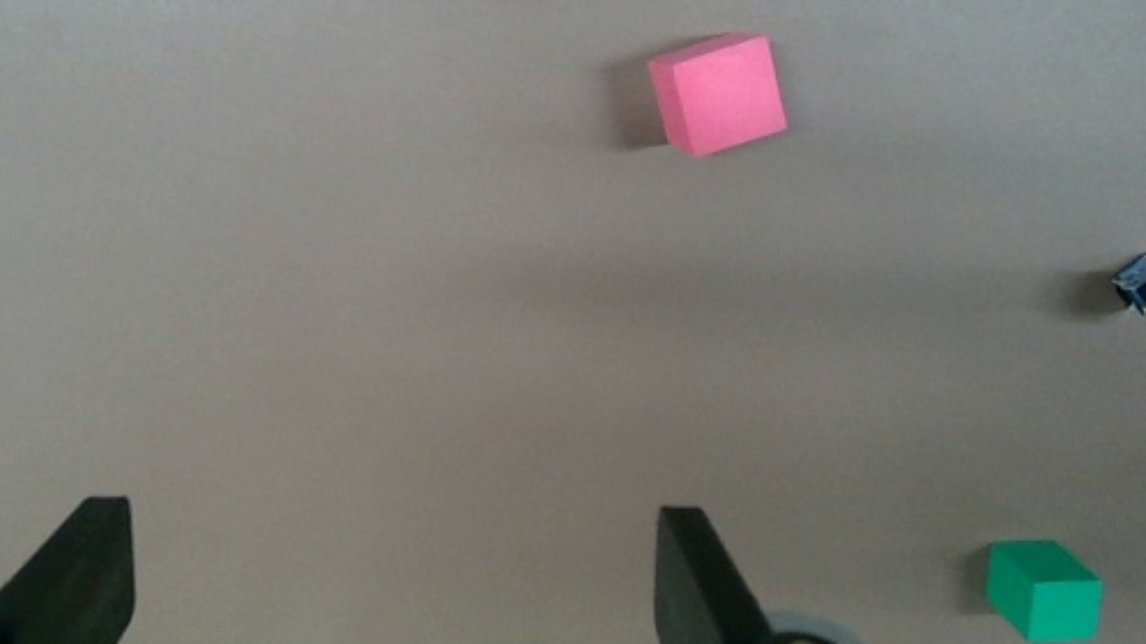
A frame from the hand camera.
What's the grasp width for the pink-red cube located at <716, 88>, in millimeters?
69 millimeters
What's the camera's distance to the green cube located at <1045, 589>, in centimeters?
62.9 centimeters
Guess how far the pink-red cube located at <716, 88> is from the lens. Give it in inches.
21.2 inches
